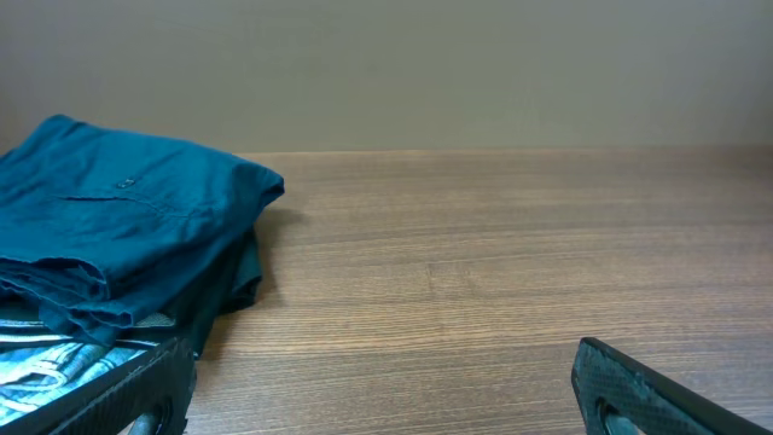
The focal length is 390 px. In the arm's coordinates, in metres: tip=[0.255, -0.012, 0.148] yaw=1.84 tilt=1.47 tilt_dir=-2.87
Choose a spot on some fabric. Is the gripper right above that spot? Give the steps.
Fabric: at (44, 372)
Spot straight below the gripper: below the image
Offset right in the image ≈ -0.196 m
Offset up in the image ≈ 0.079 m
Image right, in the arm's axes = (cos(yaw), sin(yaw)) = (cos(1.84), sin(1.84)) = (-0.266, 0.964)
Image up, in the arm's axes = (-sin(yaw), cos(yaw)) = (-0.964, -0.266)
Move = offset right × image right + offset up × image up = -0.196 × (-0.266, 0.964) + 0.079 × (-0.964, -0.266) = (-0.024, -0.210) m
New position = tip + move = (0.255, -0.012) + (-0.024, -0.210) = (0.231, -0.222) m
Distance to move = √((-0.024)² + (-0.210)²) = 0.211 m
Lined up (within 0.02 m)? 0.211 ≥ 0.02, so no
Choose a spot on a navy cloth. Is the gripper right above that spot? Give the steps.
Navy cloth: at (127, 204)
Spot straight below the gripper: below the image
Offset right in the image ≈ -0.205 m
Offset up in the image ≈ 0.202 m
Image right, in the arm's axes = (cos(yaw), sin(yaw)) = (cos(1.84), sin(1.84)) = (-0.266, 0.964)
Image up, in the arm's axes = (-sin(yaw), cos(yaw)) = (-0.964, -0.266)
Move = offset right × image right + offset up × image up = -0.205 × (-0.266, 0.964) + 0.202 × (-0.964, -0.266) = (-0.140, -0.251) m
New position = tip + move = (0.255, -0.012) + (-0.140, -0.251) = (0.115, -0.263) m
Distance to move = √((-0.140)² + (-0.251)²) = 0.287 m
Lined up (within 0.02 m)? 0.287 ≥ 0.02, so no
